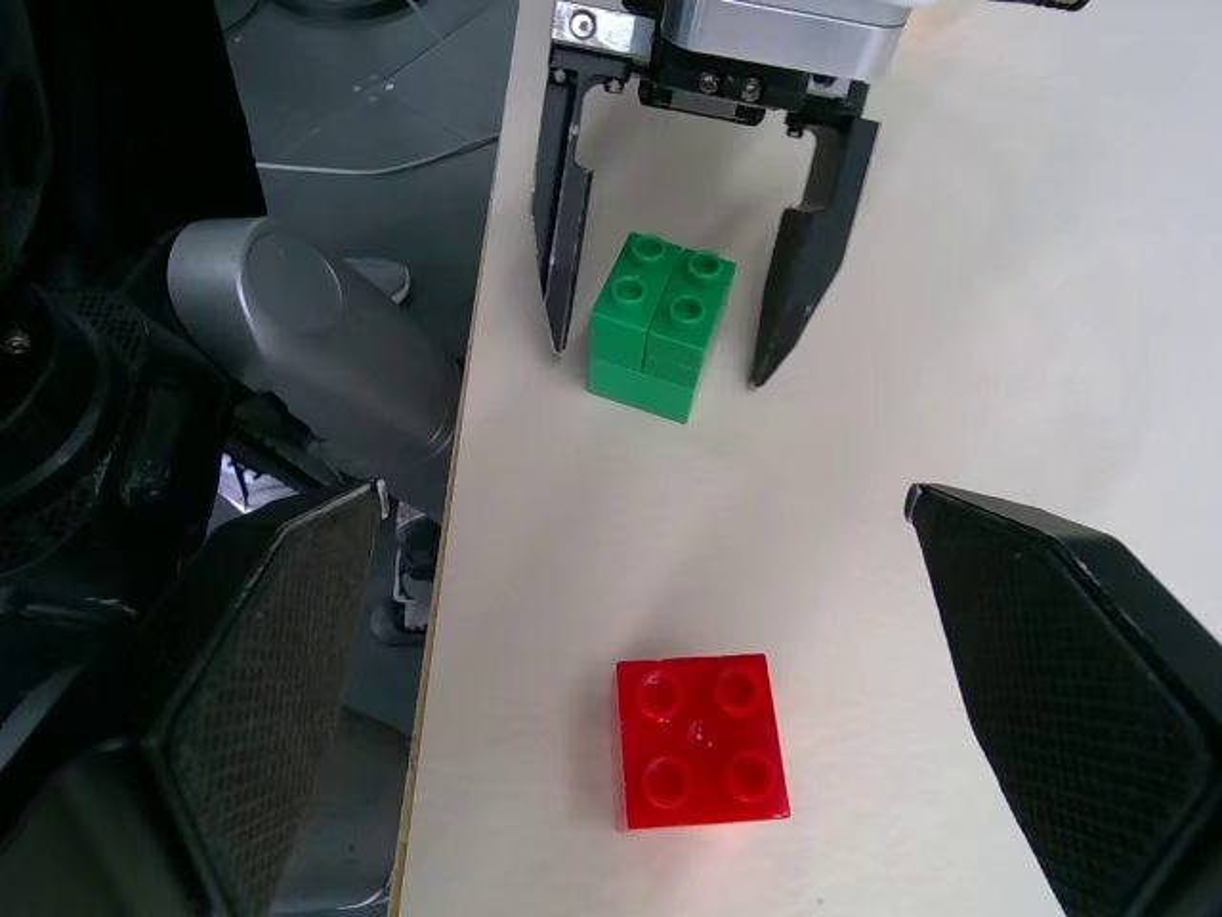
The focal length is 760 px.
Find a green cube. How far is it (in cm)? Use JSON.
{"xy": [631, 297], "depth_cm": 21.6}
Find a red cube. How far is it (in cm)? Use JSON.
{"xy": [697, 717], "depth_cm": 15.2}
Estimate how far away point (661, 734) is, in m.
0.151
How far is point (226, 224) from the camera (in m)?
0.371
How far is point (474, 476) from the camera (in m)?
0.232
